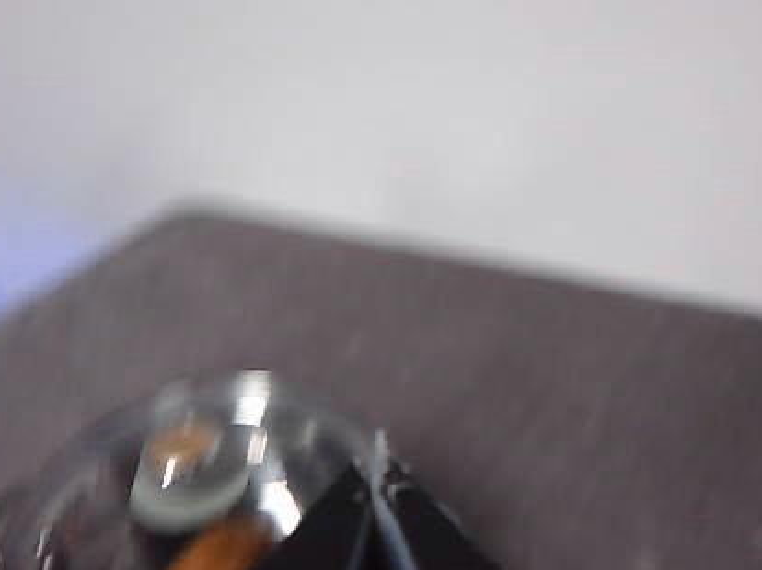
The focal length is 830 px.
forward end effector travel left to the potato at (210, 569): 11.8in.
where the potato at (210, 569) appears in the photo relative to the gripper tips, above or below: Below.
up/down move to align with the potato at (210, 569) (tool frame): 9.9in down.
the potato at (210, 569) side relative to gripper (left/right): Left.
